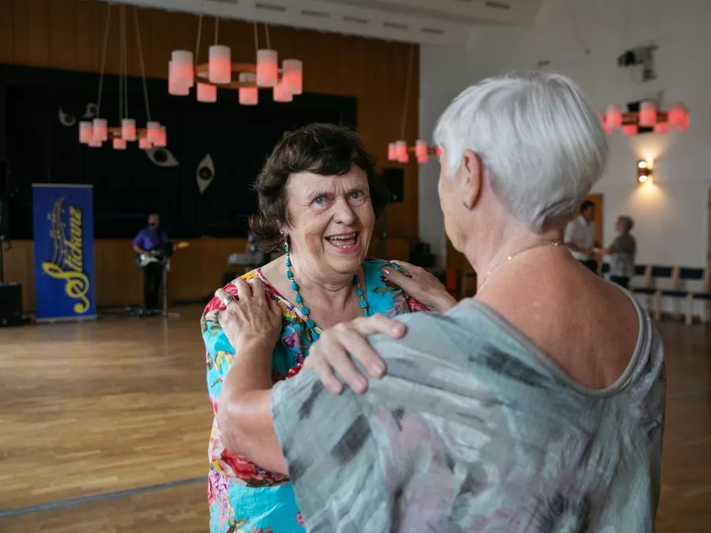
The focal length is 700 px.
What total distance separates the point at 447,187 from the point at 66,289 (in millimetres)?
10500

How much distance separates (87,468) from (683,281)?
917 cm

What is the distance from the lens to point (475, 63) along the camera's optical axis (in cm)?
1454

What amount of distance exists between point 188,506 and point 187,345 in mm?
4848

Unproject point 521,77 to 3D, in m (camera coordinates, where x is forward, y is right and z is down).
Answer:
(0.87, 0.21, -0.23)

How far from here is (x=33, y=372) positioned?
6.75m

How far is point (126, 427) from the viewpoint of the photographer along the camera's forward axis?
16.4ft

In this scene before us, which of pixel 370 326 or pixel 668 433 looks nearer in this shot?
pixel 370 326

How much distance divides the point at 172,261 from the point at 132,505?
9731 millimetres

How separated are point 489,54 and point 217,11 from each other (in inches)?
216

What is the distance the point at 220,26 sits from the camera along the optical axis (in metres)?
13.6

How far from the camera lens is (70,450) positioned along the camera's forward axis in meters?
4.48

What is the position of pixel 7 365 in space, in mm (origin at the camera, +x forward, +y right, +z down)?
(7097, -3467, 988)

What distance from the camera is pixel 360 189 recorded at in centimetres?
166

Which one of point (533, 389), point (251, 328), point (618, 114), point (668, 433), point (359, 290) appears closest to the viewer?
point (533, 389)

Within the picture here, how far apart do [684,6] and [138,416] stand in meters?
9.50

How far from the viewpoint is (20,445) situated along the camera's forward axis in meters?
4.58

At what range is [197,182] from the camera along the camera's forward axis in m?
14.3

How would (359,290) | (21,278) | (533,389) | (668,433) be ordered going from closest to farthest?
1. (533,389)
2. (359,290)
3. (668,433)
4. (21,278)

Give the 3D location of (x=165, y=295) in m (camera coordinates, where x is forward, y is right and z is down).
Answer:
(11.20, -3.00, 0.46)

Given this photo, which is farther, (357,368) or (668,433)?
(668,433)

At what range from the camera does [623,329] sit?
0.85m
